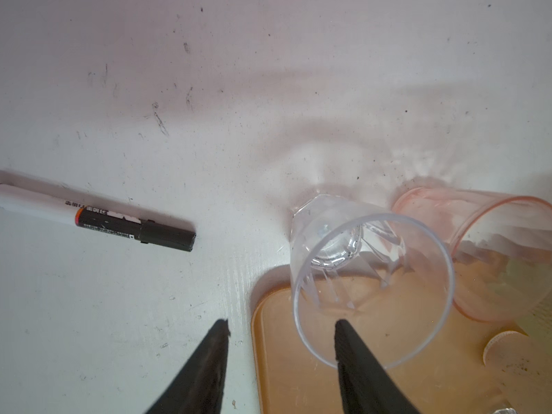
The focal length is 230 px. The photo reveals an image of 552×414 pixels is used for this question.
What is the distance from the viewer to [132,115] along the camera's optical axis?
0.168 metres

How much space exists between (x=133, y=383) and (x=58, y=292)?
10.5 cm

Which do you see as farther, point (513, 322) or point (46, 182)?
point (513, 322)

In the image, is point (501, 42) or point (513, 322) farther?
point (513, 322)

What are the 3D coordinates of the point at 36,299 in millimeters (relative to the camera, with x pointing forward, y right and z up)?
(198, -200, -72)

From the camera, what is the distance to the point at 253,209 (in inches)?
7.49

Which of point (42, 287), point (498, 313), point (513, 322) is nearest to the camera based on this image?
point (498, 313)

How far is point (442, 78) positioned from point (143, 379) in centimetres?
35.8

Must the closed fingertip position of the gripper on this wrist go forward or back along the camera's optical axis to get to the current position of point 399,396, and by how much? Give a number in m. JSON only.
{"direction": "back", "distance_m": 0.036}

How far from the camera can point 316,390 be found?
0.782 feet

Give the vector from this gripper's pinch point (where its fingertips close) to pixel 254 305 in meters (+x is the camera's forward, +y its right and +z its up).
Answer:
(0.119, -0.021, -0.034)

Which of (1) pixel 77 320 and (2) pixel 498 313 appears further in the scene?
(1) pixel 77 320

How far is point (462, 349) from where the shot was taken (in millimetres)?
239

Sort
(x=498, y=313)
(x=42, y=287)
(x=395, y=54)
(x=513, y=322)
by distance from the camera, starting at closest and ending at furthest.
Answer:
(x=498, y=313) < (x=395, y=54) < (x=42, y=287) < (x=513, y=322)

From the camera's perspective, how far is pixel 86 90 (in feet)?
0.534

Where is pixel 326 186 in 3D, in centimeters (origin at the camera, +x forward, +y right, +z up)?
(18.9, 4.2, 1.6)

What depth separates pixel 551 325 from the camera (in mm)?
178

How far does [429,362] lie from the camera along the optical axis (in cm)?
23.9

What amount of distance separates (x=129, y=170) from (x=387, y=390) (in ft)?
0.641

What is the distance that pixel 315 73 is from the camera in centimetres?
16.8

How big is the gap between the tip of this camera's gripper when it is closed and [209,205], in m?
0.119

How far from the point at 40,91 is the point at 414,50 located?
26.7 cm

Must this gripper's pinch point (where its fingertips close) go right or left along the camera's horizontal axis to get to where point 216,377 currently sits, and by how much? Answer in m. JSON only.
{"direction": "left", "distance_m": 0.022}

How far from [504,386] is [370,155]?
0.250 m

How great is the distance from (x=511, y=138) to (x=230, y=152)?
0.233 metres

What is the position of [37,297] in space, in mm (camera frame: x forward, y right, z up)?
(198, -198, -70)

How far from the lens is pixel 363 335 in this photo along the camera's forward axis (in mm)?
162
